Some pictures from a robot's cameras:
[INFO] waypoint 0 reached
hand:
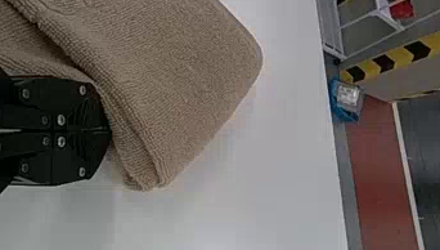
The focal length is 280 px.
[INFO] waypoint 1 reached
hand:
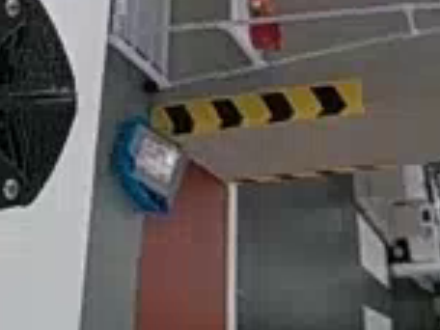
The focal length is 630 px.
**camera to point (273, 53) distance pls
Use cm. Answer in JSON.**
{"estimate_cm": 220.4}

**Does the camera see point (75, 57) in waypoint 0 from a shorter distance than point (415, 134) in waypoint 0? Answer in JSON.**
{"estimate": true}

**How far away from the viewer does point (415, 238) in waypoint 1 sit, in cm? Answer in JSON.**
{"estimate_cm": 843.7}

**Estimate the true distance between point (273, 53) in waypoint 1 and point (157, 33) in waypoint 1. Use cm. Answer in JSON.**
{"estimate_cm": 43.9}

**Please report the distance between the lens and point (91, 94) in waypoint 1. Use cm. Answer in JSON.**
{"estimate_cm": 51.4}

